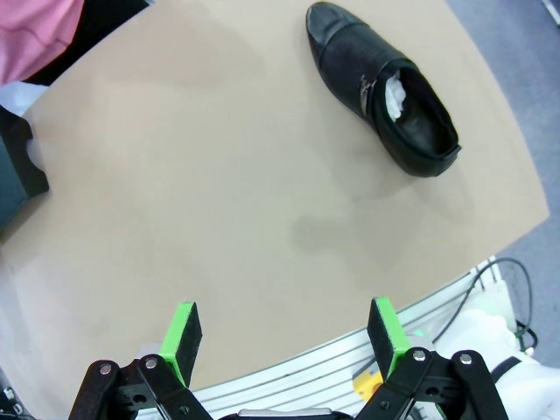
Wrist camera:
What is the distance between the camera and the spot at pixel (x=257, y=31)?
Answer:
About 40.1cm from the camera.
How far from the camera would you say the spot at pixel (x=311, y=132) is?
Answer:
Maybe 40.1cm.
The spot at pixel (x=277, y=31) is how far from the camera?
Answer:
I'd estimate 39.8cm.
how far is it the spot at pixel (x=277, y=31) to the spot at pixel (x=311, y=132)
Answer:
About 15.9cm apart.
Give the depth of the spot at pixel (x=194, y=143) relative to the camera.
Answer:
It's about 42.0cm away.
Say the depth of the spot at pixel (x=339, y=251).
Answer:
Close to 40.6cm.
